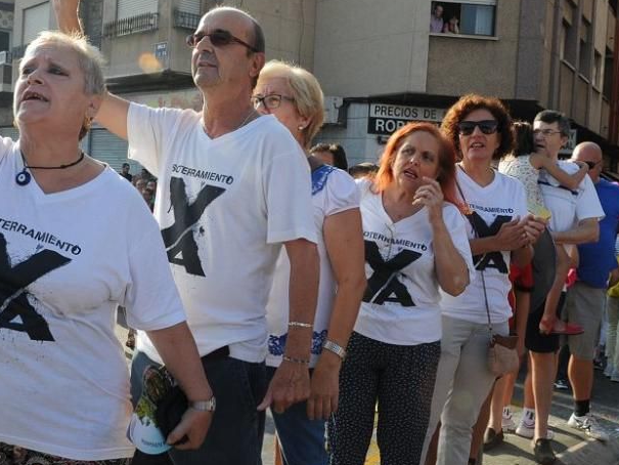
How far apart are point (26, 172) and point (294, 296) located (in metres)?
0.85

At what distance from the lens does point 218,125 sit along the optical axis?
2.39 metres

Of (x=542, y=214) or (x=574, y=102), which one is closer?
(x=542, y=214)

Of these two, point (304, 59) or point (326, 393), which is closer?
point (326, 393)

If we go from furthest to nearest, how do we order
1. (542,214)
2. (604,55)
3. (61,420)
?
(604,55), (542,214), (61,420)

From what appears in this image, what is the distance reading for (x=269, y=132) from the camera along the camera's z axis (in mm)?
2279

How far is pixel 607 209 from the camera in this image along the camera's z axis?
19.5ft

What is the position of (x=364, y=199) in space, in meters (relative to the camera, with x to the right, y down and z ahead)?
(0.25, -0.15, 3.34)

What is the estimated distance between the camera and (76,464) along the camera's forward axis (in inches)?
78.8

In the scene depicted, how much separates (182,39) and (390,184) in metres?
14.7

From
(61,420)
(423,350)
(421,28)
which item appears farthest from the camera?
(421,28)

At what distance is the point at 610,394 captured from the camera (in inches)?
282

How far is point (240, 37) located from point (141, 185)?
10.8 m

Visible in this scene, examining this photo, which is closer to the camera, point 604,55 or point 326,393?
point 326,393

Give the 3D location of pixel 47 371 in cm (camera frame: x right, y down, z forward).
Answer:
(-69, 37, 196)

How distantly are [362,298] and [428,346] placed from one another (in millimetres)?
497

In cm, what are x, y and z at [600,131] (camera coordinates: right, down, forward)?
(897, -312, 2306)

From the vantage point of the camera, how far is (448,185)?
3.32 m

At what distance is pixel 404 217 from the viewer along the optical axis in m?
3.23

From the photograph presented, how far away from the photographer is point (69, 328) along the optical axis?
197cm

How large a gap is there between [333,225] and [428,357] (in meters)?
0.87

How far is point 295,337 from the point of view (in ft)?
7.48

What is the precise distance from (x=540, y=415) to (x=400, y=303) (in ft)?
6.43
